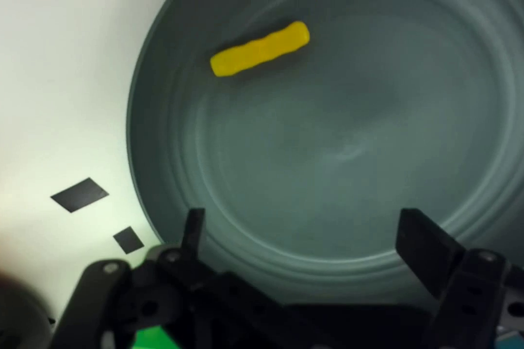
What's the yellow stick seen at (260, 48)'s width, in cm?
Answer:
1.2 centimetres
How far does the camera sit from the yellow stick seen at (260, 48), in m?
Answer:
0.189 metres
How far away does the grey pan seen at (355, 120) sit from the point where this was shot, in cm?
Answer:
21.5 centimetres
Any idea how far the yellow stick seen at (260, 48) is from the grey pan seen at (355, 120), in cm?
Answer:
7.3 centimetres
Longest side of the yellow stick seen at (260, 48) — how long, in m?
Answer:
0.054 metres
